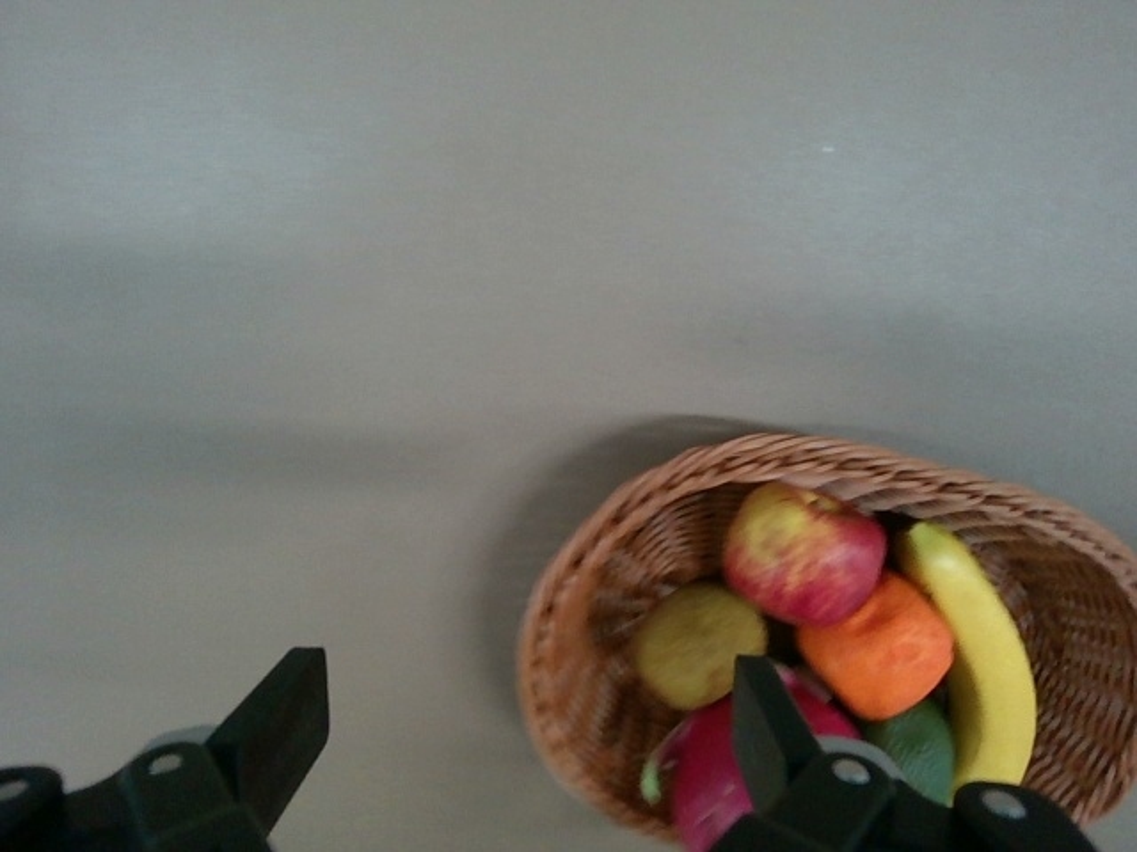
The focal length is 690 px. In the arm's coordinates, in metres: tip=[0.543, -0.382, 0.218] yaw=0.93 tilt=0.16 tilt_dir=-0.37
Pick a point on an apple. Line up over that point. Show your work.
Apple: at (803, 554)
Going straight down, the gripper lands at: (538, 452)
Gap right in the picture ≈ 0.123 m
Gap up in the picture ≈ -0.032 m
Picture right, in the arm's axes = (cos(yaw), sin(yaw)) = (cos(0.93), sin(0.93)) = (0.598, 0.802)
Picture up, in the arm's axes = (-sin(yaw), cos(yaw)) = (-0.802, 0.598)
Move = gap right × picture right + gap up × picture up = 0.123 × (0.598, 0.802) + (-0.032) × (-0.802, 0.598) = (0.099, 0.080) m
Goal = tip + move = (0.543, -0.382) + (0.099, 0.080) = (0.642, -0.302) m
Length of the move = √(0.099² + 0.080²) = 0.127 m
Lined up to begin with (within 0.02 m)? 0.127 ≥ 0.02, so no
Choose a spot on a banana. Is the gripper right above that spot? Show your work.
Banana: at (992, 702)
Going straight down, the gripper lands at: (538, 452)
Gap right in the picture ≈ 0.231 m
Gap up in the picture ≈ -0.122 m
Picture right, in the arm's axes = (cos(yaw), sin(yaw)) = (cos(0.93), sin(0.93)) = (0.598, 0.802)
Picture up, in the arm's axes = (-sin(yaw), cos(yaw)) = (-0.802, 0.598)
Move = gap right × picture right + gap up × picture up = 0.231 × (0.598, 0.802) + (-0.122) × (-0.802, 0.598) = (0.236, 0.112) m
Goal = tip + move = (0.543, -0.382) + (0.236, 0.112) = (0.779, -0.270) m
Length of the move = √(0.236² + 0.112²) = 0.261 m
Lined up (within 0.02 m)? 0.261 ≥ 0.02, so no
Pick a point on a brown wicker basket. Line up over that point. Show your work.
Brown wicker basket: at (1063, 575)
Going straight down, the gripper lands at: (538, 452)
Gap right in the picture ≈ 0.277 m
Gap up in the picture ≈ -0.064 m
Picture right, in the arm's axes = (cos(yaw), sin(yaw)) = (cos(0.93), sin(0.93)) = (0.598, 0.802)
Picture up, in the arm's axes = (-sin(yaw), cos(yaw)) = (-0.802, 0.598)
Move = gap right × picture right + gap up × picture up = 0.277 × (0.598, 0.802) + (-0.064) × (-0.802, 0.598) = (0.217, 0.184) m
Goal = tip + move = (0.543, -0.382) + (0.217, 0.184) = (0.760, -0.198) m
Length of the move = √(0.217² + 0.184²) = 0.285 m
Lined up to begin with (within 0.02 m)? 0.285 ≥ 0.02, so no
